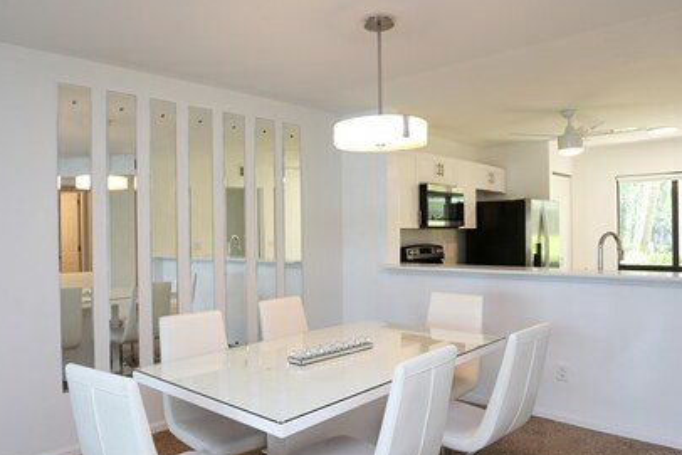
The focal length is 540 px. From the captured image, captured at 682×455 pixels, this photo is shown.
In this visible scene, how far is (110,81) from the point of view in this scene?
327 cm

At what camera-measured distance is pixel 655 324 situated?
3.50 meters

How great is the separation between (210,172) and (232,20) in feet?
4.54

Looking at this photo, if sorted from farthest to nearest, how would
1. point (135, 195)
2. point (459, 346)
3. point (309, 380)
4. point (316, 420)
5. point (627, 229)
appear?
point (627, 229) > point (135, 195) > point (459, 346) > point (309, 380) > point (316, 420)

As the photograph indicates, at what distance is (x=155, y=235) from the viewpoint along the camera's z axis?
3489 mm

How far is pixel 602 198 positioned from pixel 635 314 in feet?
12.9

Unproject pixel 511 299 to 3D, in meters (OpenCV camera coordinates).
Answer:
(1.24, 0.54, 4.12)

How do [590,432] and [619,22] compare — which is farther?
[590,432]

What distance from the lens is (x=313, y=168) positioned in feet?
15.4

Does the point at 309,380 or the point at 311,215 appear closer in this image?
the point at 309,380

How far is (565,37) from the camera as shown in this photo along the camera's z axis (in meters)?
3.11

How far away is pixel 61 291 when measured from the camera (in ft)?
9.90

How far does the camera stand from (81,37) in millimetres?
2787

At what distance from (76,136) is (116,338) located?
129 cm

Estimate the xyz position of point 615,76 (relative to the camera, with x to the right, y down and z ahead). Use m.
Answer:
(1.81, -1.01, 3.87)

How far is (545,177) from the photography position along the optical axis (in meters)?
6.51

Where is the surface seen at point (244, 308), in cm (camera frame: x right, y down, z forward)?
(-75, 62, 407)

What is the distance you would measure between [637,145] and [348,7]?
5529 mm

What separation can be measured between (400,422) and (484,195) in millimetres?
5070

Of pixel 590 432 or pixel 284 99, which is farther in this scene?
pixel 284 99

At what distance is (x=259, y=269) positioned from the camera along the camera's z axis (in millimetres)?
4211

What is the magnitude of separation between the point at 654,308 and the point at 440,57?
6.58 feet

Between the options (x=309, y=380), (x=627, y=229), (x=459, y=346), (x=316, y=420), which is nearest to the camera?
(x=316, y=420)
